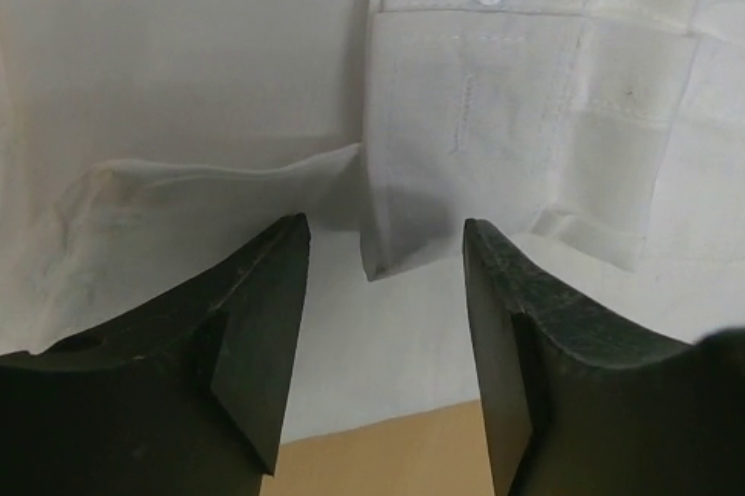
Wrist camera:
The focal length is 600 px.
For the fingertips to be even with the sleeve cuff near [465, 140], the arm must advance 0.017 metres.
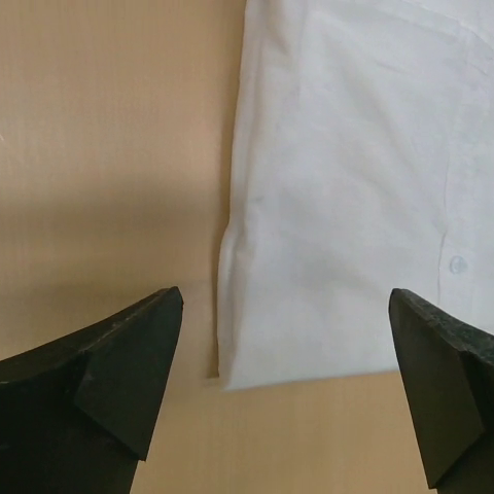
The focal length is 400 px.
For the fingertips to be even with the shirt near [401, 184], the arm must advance 0.098 metres.
